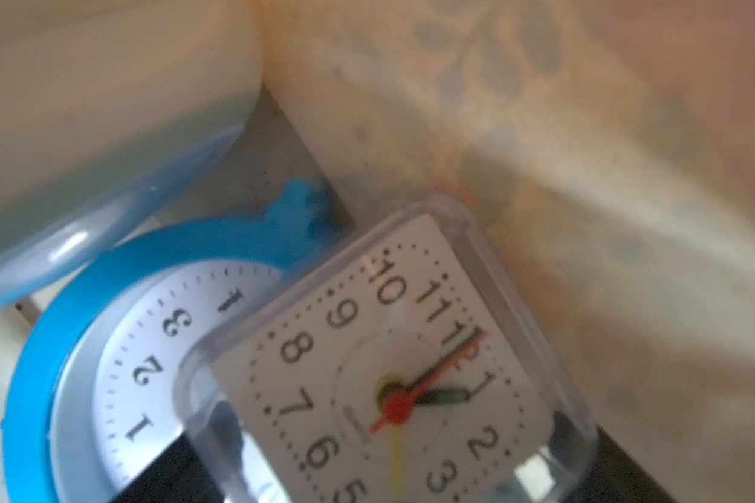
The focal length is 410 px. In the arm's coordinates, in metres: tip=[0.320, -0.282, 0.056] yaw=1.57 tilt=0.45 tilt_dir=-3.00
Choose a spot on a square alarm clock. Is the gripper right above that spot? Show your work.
Square alarm clock: pixel (392, 382)
Spot straight below the gripper: (388, 430)
Error right in the picture ≈ 0.002 m
Error up in the picture ≈ 0.019 m
Picture right, in the arm's axes = (cos(yaw), sin(yaw)) = (cos(1.57), sin(1.57)) = (0.001, 1.000)
Picture up, in the arm's axes = (-sin(yaw), cos(yaw)) = (-1.000, 0.001)
Move = error right × picture right + error up × picture up = 0.002 × (0.001, 1.000) + 0.019 × (-1.000, 0.001) = (-0.019, 0.002) m
Target = tip + move = (0.320, -0.282) + (-0.019, 0.002) = (0.301, -0.280) m
Distance to move = √((-0.019)² + 0.002²) = 0.019 m
Lined up (within 0.02 m)? 0.019 < 0.02, so yes
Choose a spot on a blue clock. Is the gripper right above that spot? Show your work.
Blue clock: pixel (89, 420)
Spot straight below the gripper: (388, 430)
Error right in the picture ≈ -0.084 m
Error up in the picture ≈ -0.006 m (measured in the arm's xy plane; from this camera angle, the point appears above the landing spot)
Picture right, in the arm's axes = (cos(yaw), sin(yaw)) = (cos(1.57), sin(1.57)) = (0.001, 1.000)
Picture up, in the arm's axes = (-sin(yaw), cos(yaw)) = (-1.000, 0.001)
Move = error right × picture right + error up × picture up = -0.084 × (0.001, 1.000) + (-0.006) × (-1.000, 0.001) = (0.006, -0.084) m
Target = tip + move = (0.320, -0.282) + (0.006, -0.084) = (0.326, -0.366) m
Distance to move = √(0.006² + (-0.084)²) = 0.084 m
Lined up (within 0.02 m)? 0.084 ≥ 0.02, so no
